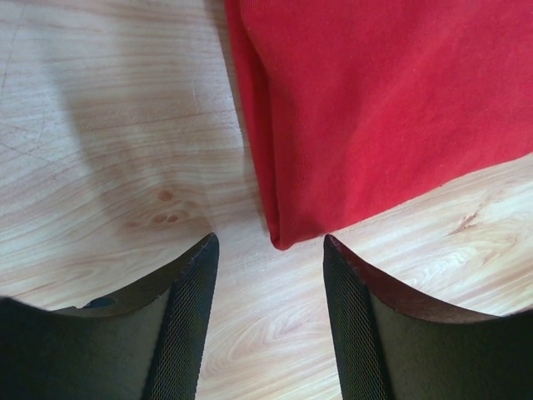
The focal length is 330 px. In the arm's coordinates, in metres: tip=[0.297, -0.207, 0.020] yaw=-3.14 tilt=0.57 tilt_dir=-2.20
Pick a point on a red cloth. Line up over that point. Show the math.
Red cloth: pixel (376, 102)
Where the gripper would land: (261, 234)
Offset right in the image: about 0.040 m
Offset up in the image: about 0.064 m
Image right, in the arm's axes = (cos(yaw), sin(yaw)) = (cos(-3.14), sin(-3.14)) = (-1.000, -0.002)
Image up, in the arm's axes = (-sin(yaw), cos(yaw)) = (0.002, -1.000)
Move = offset right * image right + offset up * image up = 0.040 * (-1.000, -0.002) + 0.064 * (0.002, -1.000) = (-0.040, -0.064) m
Goal = tip + move = (0.297, -0.207) + (-0.040, -0.064) = (0.257, -0.271) m
Distance to move = sqrt((-0.040)^2 + (-0.064)^2) = 0.075 m
Lined up to begin with (within 0.02 m)? 0.075 >= 0.02, so no
